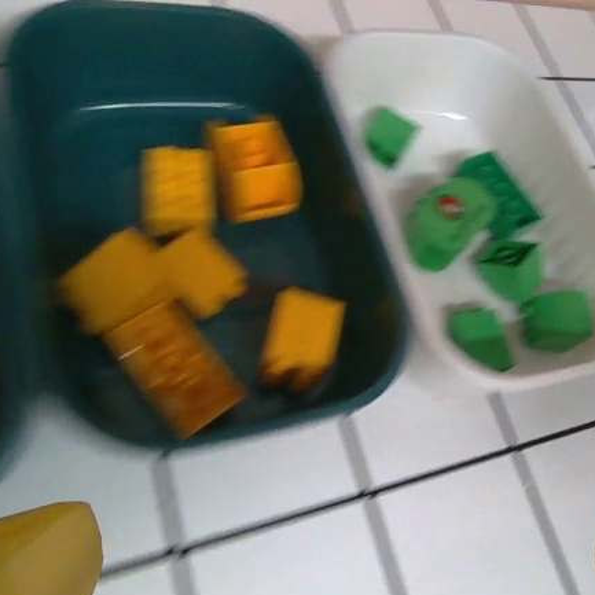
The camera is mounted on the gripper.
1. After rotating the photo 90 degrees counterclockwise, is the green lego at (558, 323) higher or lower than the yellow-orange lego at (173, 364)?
higher
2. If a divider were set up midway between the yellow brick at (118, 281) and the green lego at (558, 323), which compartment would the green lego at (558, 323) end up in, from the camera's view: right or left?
right
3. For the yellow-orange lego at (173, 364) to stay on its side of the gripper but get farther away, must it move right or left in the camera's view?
left
